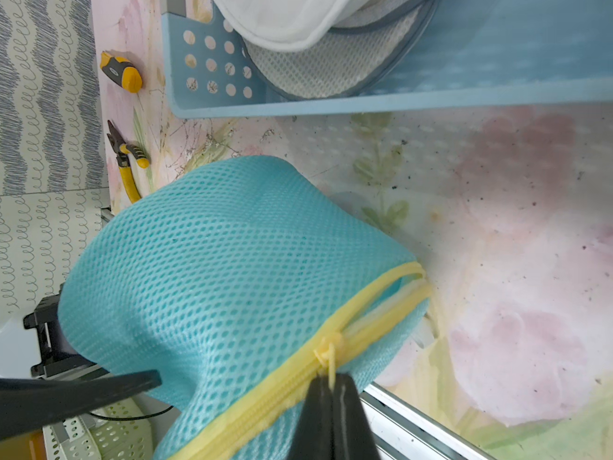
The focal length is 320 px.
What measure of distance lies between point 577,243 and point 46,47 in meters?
0.753

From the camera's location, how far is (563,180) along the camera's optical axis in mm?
148

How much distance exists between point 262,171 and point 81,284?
0.099m

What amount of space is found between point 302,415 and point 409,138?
16.9 cm

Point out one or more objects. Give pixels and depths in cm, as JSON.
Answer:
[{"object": "yellow zipper", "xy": [253, 401], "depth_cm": 9.6}]

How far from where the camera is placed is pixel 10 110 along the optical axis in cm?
53.6

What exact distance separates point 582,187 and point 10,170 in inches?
29.55

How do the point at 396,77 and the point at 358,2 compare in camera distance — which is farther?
the point at 396,77

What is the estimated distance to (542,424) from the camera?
17.5cm

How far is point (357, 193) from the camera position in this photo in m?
0.234

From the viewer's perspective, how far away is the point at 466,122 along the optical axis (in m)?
0.174

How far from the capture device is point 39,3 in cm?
52.5

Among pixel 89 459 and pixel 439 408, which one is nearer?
pixel 439 408

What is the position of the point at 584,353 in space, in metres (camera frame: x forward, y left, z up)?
(0.155, -0.144, -0.059)

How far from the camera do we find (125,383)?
0.116 metres

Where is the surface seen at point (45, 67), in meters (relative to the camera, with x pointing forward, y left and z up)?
(0.551, 0.437, 0.257)

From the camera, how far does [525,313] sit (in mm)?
170
